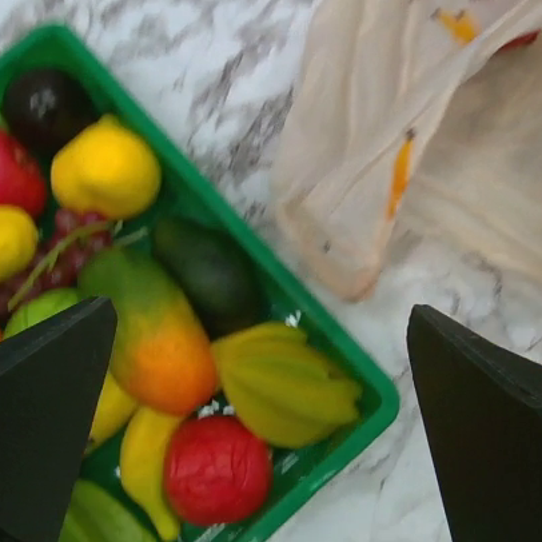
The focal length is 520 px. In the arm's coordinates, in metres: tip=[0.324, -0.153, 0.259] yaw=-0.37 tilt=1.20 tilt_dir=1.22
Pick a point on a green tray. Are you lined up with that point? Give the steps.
Green tray: at (302, 471)
Going straight down, the gripper lands at: (281, 374)
Offset right in the picture ≈ 0.011 m
Offset up in the picture ≈ -0.055 m
Picture right, in the arm's axes = (cos(yaw), sin(yaw)) = (cos(-0.37), sin(-0.37)) = (0.932, -0.362)
Picture up, in the arm's axes = (-sin(yaw), cos(yaw)) = (0.362, 0.932)
Move = offset right × picture right + offset up × picture up = 0.011 × (0.932, -0.362) + (-0.055) × (0.362, 0.932) = (-0.010, -0.055) m
New position = tip + move = (0.324, -0.153) + (-0.010, -0.055) = (0.314, -0.208) m
Distance to move = √((-0.010)² + (-0.055)²) = 0.056 m
Lined up (within 0.02 m)? 0.056 ≥ 0.02, so no
